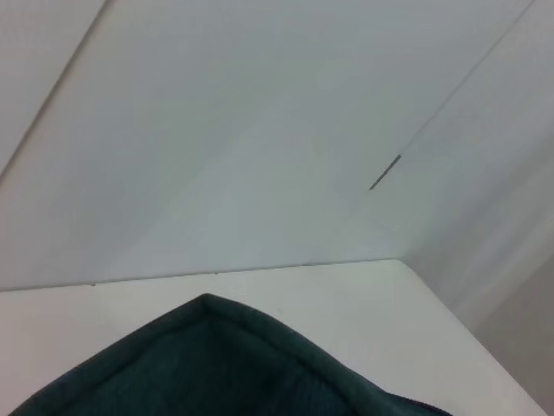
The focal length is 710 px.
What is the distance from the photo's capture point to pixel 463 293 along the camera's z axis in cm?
129.4

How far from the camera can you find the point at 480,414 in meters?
0.710

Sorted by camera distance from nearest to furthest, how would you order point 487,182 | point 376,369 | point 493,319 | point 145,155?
1. point 145,155
2. point 376,369
3. point 487,182
4. point 493,319

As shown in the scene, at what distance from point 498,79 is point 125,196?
0.370 m

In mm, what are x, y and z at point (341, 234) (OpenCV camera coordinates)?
(63, 26, 699)

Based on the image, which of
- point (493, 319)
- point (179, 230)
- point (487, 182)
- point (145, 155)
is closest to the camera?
point (145, 155)

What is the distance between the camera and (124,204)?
0.432m

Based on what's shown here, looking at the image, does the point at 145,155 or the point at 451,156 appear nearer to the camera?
the point at 145,155

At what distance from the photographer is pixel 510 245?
1.224m

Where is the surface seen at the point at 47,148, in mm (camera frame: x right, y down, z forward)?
(-113, -30, 353)

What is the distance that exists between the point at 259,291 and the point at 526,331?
1178 millimetres

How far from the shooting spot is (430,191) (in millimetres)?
759

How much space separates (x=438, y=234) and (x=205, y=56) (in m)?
0.602

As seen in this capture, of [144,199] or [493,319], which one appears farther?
[493,319]

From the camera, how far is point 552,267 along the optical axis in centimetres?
159.0

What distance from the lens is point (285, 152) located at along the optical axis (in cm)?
50.3

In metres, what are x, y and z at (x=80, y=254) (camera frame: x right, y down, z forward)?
(-0.122, 0.029, 0.446)

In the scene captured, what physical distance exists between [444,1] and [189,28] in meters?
0.207

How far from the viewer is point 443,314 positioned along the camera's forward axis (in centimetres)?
84.1

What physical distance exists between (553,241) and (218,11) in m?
1.276

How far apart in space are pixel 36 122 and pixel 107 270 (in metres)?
0.167

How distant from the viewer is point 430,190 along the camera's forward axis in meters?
0.759

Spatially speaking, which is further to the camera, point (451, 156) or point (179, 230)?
point (451, 156)
